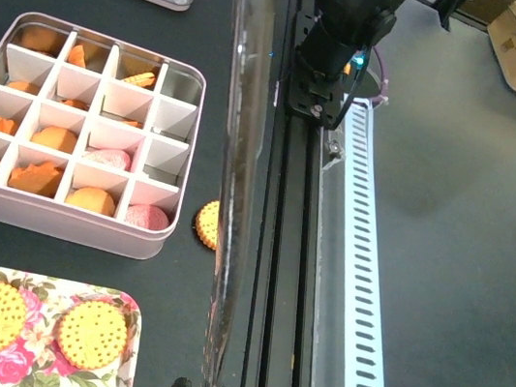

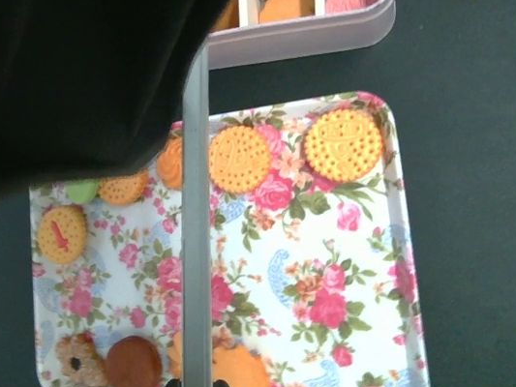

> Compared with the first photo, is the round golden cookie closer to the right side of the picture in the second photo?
yes
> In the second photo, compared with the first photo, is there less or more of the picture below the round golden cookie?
more
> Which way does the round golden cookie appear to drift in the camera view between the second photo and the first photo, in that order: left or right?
left
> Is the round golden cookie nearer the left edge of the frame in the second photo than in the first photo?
no
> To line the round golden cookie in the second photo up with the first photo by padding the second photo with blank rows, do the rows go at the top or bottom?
top
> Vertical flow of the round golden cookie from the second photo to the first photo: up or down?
down
